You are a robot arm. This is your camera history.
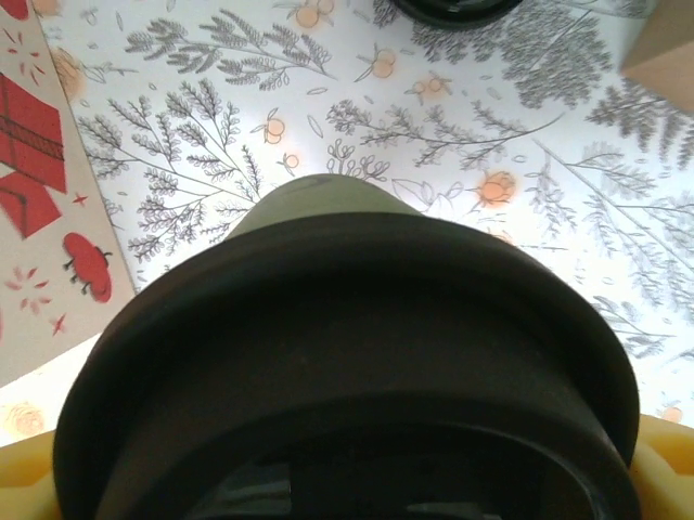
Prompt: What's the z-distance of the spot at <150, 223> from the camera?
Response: Maybe 23.8 cm.

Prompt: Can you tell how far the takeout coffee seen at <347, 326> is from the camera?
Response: Maybe 5.2 cm.

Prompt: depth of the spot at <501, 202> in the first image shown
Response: Maybe 24.3 cm.

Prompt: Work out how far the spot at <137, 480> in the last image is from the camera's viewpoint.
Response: It's about 4.9 cm away.

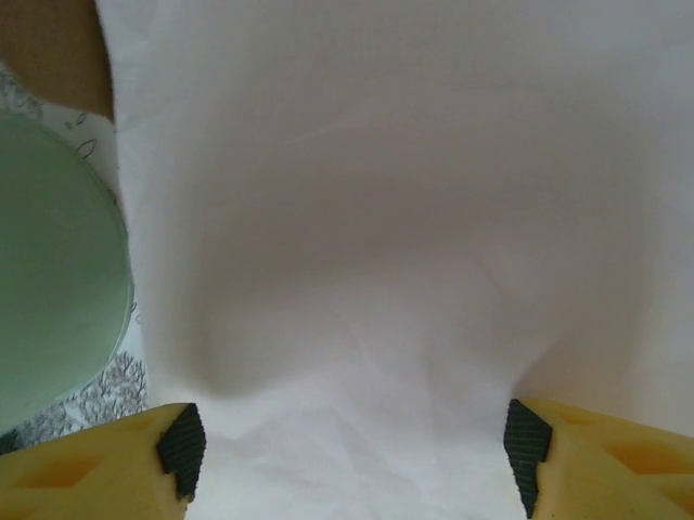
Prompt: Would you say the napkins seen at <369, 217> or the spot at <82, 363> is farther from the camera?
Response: The spot at <82, 363>.

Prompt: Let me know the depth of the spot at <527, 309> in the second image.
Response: It's about 8.8 cm away.

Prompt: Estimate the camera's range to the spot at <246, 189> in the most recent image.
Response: Around 9.1 cm.

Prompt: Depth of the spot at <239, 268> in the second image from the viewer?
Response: Estimated at 9.4 cm.

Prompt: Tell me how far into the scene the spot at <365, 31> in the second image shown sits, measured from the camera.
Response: Looks like 8.3 cm.

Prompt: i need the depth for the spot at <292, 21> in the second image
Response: 8.4 cm from the camera.

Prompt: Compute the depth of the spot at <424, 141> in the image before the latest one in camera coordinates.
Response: I'd say 23.6 cm.

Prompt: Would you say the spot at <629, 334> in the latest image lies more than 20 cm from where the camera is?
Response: no

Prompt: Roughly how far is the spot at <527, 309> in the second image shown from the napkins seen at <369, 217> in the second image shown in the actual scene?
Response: About 3.8 cm apart.

